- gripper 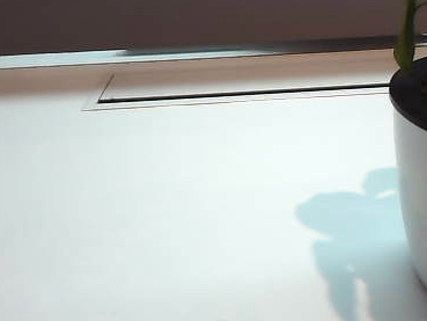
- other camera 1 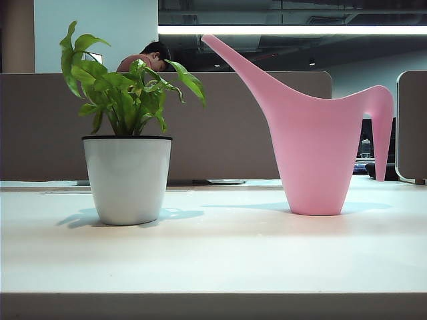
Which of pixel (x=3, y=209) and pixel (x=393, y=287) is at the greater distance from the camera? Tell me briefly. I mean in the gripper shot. Pixel (x=3, y=209) is further away.
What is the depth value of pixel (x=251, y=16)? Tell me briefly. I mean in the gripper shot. Its depth is about 676 mm.
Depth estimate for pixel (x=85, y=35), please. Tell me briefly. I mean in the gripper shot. The camera is 700 mm from pixel (x=85, y=35).
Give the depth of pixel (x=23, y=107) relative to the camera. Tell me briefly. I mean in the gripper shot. Its depth is about 624 mm.
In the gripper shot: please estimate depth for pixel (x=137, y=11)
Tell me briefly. It's about 678 mm away.
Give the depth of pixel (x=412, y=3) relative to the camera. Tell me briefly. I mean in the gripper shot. Depth: 258 mm.
